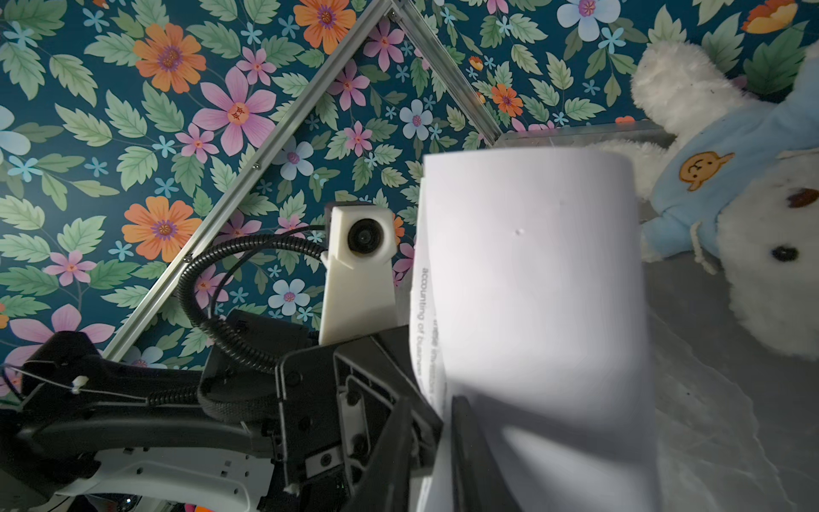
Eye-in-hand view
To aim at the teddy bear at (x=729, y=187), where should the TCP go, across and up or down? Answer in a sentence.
That's 10.2 in right and 0.9 in up.
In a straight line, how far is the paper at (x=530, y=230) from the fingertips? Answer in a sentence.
The gap is 2.6 in.
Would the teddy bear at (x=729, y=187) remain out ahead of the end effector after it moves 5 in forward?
yes
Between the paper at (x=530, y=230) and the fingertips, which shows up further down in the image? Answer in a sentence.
In the image, the fingertips appear further down.
